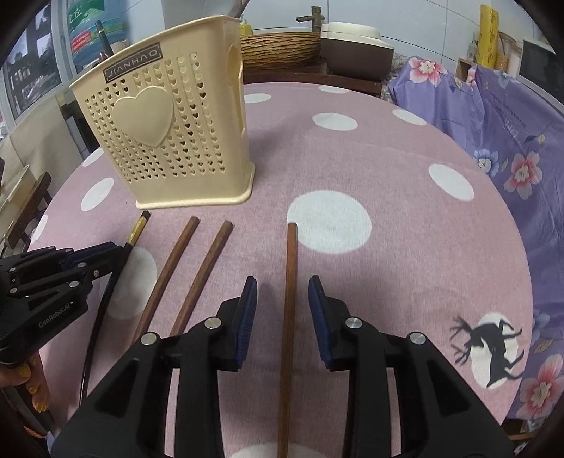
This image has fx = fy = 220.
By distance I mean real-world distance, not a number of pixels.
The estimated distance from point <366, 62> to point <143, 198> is 65.6 centimeters.
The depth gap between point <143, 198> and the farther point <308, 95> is 19.8 centimeters.
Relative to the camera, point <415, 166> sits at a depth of 22.5 centimeters.
